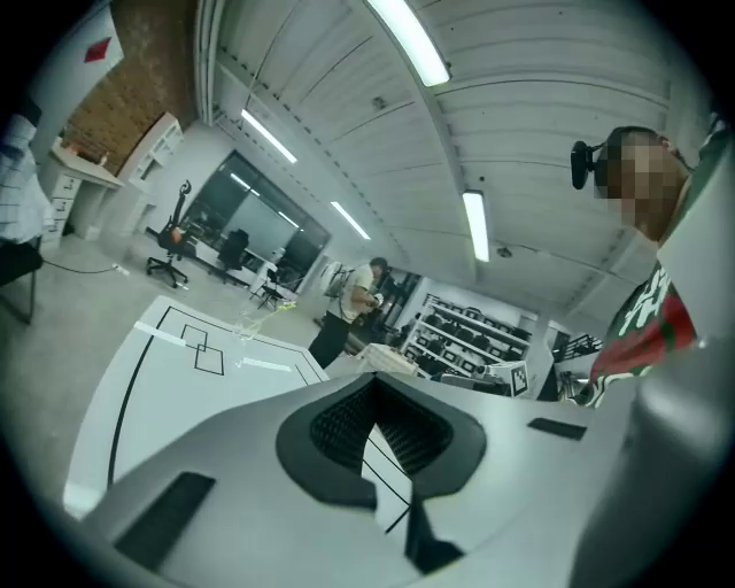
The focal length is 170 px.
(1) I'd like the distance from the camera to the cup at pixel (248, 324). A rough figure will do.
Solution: 47 cm
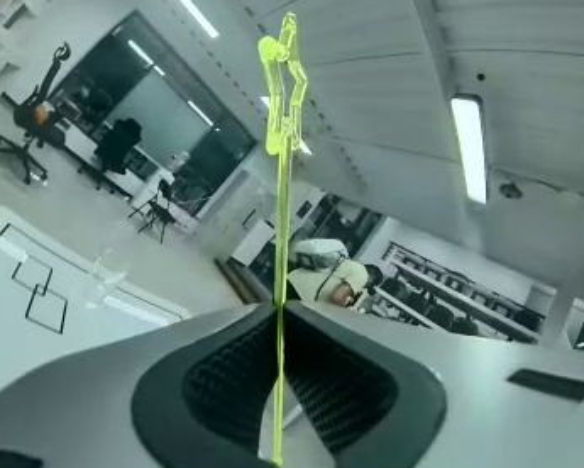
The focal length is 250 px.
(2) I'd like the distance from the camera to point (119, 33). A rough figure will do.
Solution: 292 cm
